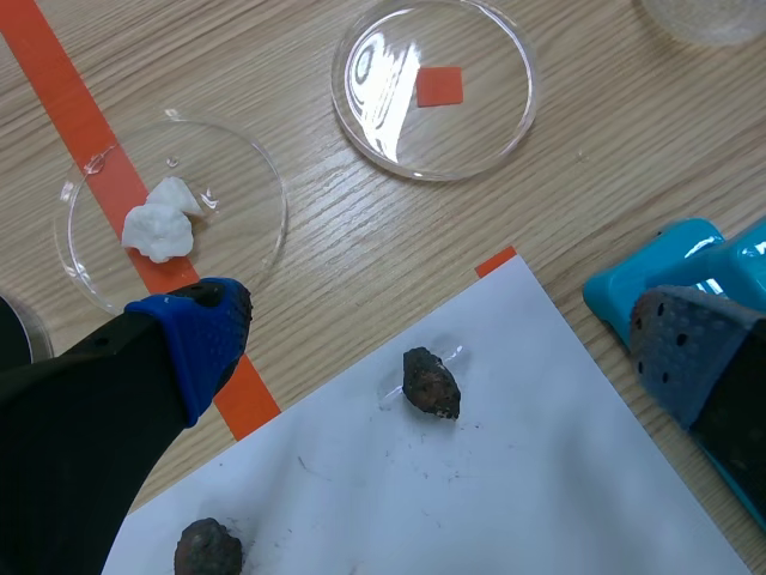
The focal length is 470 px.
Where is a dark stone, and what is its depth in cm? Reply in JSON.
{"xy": [430, 381], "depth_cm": 16.8}
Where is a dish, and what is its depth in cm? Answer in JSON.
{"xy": [257, 180], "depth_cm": 20.2}
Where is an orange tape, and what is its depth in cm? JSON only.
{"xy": [54, 66], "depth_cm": 21.0}
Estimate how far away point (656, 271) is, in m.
0.18
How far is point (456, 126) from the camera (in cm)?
21.0
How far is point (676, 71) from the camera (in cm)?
22.1
